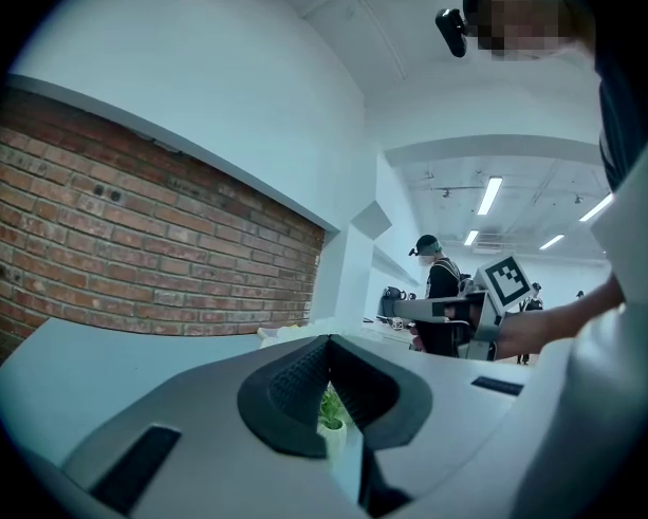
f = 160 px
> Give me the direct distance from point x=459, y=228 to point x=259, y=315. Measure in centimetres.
526.3
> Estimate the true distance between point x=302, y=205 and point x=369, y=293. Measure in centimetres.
139.5
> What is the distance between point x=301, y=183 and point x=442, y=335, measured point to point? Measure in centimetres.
78.9
